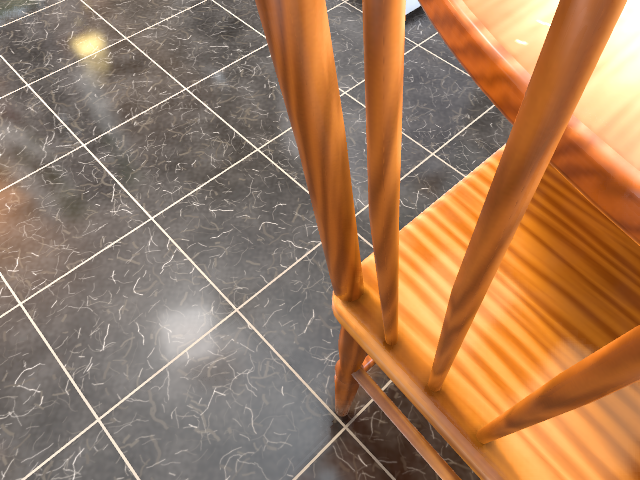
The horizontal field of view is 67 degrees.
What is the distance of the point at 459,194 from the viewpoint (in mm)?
559

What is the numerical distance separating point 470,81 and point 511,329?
106.8 centimetres

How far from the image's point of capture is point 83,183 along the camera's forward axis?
1153 mm

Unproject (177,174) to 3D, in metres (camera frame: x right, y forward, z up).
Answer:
(-0.344, 1.170, 0.158)

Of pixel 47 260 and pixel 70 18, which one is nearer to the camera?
pixel 47 260

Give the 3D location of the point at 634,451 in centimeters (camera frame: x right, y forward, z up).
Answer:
(26.6, 41.0, -17.9)

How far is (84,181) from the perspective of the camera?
3.794 feet

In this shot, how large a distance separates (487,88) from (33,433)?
93.9 cm

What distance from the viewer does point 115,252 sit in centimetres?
104.9

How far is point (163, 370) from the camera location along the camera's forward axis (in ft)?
2.984

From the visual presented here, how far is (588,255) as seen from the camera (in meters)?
0.515

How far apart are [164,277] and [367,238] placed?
44.2cm

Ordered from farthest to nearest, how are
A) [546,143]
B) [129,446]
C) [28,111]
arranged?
[28,111] → [129,446] → [546,143]

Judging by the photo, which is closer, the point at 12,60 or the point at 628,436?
the point at 628,436

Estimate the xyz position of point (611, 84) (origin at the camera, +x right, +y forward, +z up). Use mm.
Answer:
(126, 210, 67)

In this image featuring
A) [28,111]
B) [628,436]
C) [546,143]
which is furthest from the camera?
[28,111]

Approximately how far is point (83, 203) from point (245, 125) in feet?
1.430

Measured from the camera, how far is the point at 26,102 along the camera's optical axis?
1303 millimetres

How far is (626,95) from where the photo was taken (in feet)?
0.678

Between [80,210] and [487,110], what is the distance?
3.454 feet

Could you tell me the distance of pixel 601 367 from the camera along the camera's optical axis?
17.7 cm

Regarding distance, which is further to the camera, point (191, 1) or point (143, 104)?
point (191, 1)

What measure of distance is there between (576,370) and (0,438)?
3.171 ft
